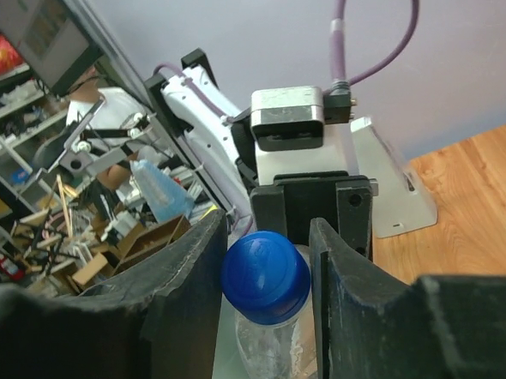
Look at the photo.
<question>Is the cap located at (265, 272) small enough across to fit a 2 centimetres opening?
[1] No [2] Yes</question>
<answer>1</answer>
